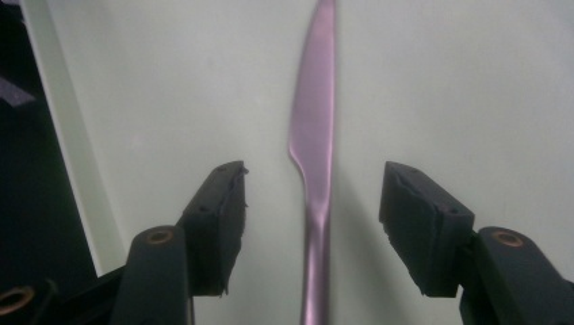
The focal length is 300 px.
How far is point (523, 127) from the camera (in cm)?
13.1
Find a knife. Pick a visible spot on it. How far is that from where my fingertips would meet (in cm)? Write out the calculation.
Where the fingertips would meet: pixel (309, 179), depth ≈ 11.2 cm
Knife: pixel (313, 104), depth ≈ 15.0 cm
Forward = object depth − fingertip depth = 15.0 − 11.2 = 3.8 cm
Right of the fingertips ≈ 0.5 cm
Down from the fingertips ≈ -3.6 cm
Total distance = √(forward² + right² + down²) = √(3.8² + 0.5² + (-3.6)²) = 5.3 cm
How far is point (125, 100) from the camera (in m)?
0.170
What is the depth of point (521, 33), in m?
0.140
